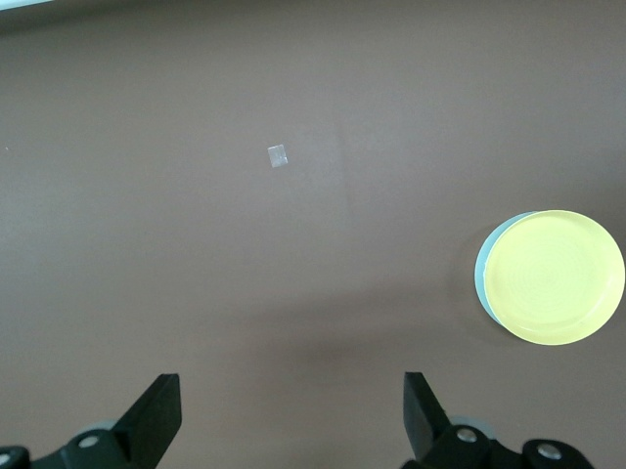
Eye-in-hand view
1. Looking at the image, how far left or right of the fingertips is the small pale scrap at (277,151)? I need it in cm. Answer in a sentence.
The lateral move that lines the hand up with the small pale scrap at (277,151) is 4.6cm to the left.
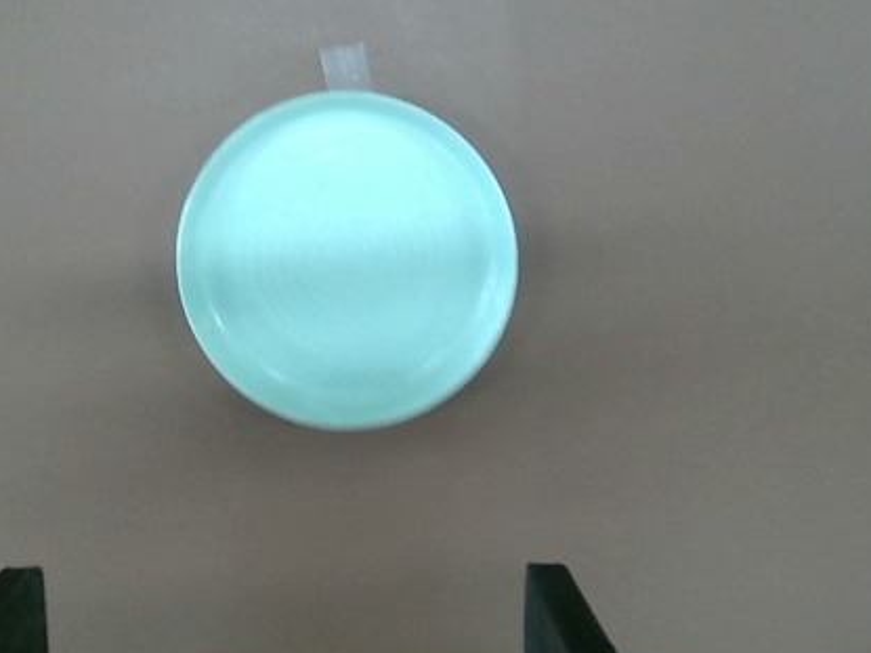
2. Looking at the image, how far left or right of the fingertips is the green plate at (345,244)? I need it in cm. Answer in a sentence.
The lateral move that lines the hand up with the green plate at (345,244) is 1.5cm to the right.
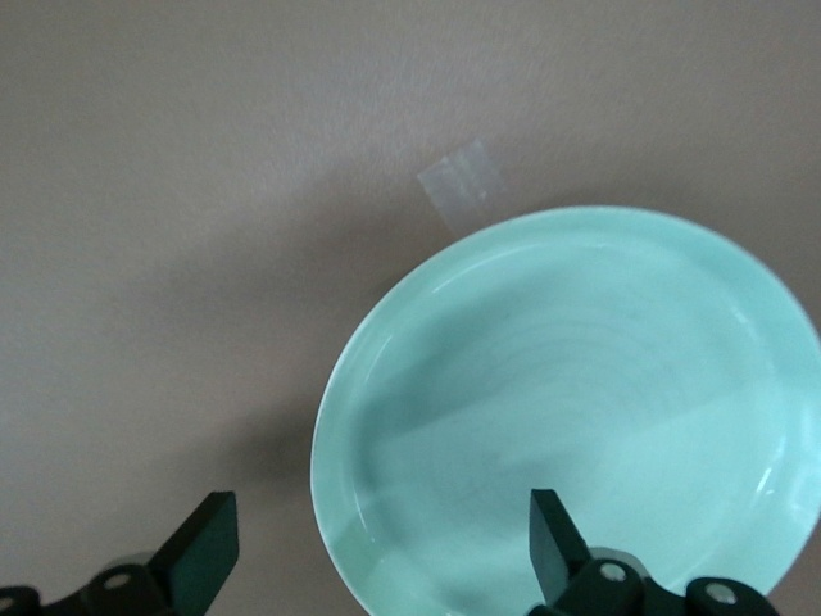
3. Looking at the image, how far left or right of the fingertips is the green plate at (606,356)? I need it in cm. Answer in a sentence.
The lateral move that lines the hand up with the green plate at (606,356) is 7.8cm to the right.
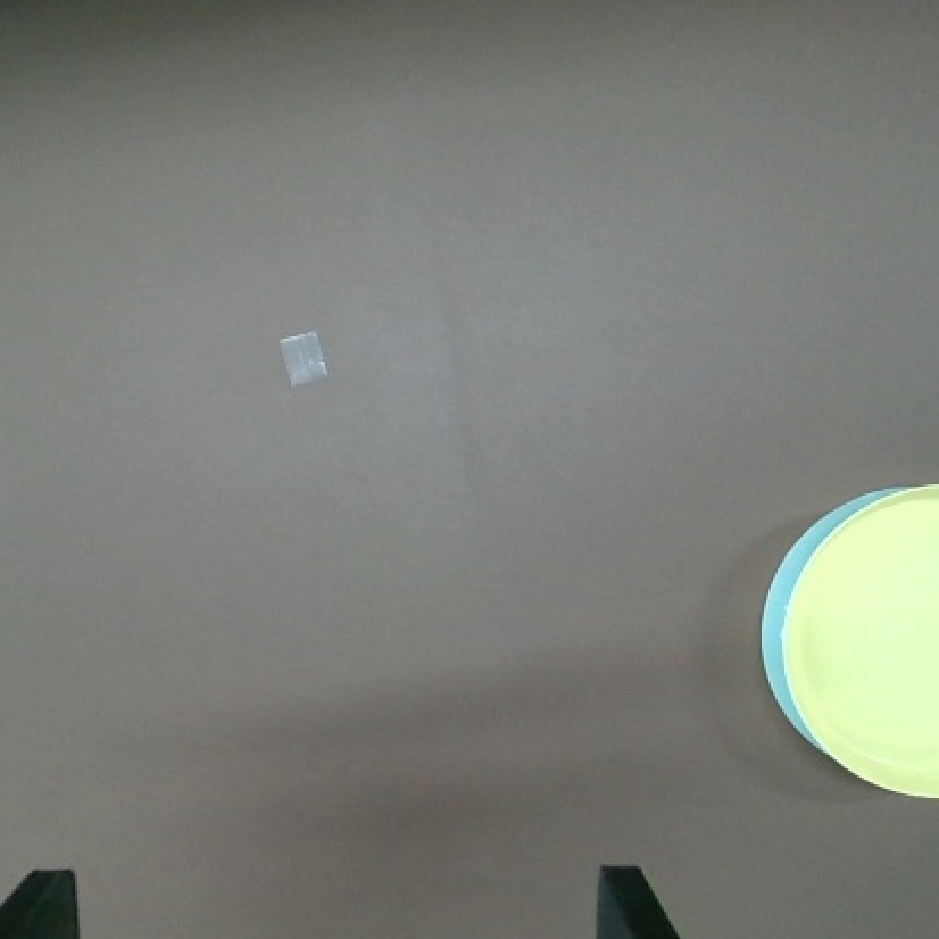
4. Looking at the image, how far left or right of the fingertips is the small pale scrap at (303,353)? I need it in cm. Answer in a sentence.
The lateral move that lines the hand up with the small pale scrap at (303,353) is 4.6cm to the left.
